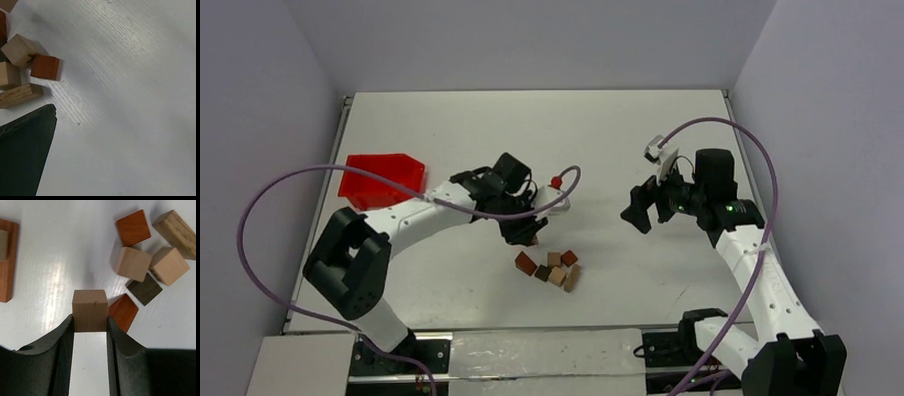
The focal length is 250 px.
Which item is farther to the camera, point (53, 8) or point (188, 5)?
point (53, 8)

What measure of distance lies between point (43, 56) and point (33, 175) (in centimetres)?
22.6

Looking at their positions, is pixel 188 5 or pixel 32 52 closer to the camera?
pixel 188 5

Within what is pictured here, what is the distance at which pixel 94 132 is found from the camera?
1.052 ft

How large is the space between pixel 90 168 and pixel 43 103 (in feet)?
0.34

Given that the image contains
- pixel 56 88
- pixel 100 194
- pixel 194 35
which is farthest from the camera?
pixel 56 88

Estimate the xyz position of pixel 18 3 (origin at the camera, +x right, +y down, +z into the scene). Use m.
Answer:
(-0.112, -0.135, 0.360)

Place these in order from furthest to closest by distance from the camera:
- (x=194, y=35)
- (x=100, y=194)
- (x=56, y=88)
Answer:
(x=56, y=88) → (x=100, y=194) → (x=194, y=35)

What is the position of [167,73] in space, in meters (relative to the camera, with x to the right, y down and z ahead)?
(0.087, -0.030, 0.300)

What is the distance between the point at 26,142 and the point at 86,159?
0.21 metres

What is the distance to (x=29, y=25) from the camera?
354 mm

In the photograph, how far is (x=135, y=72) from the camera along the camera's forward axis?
311 millimetres

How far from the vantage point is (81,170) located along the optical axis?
1.058ft

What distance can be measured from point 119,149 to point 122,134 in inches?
0.78

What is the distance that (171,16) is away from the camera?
0.30 metres

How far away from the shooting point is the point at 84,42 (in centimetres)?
33.1

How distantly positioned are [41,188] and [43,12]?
23.5 centimetres

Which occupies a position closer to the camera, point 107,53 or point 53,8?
point 107,53

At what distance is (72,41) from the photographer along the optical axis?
33.6cm

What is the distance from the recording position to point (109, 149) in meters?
0.31

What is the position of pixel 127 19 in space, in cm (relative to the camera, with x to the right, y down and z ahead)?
(3.9, -10.3, 31.7)

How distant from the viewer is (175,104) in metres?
0.30
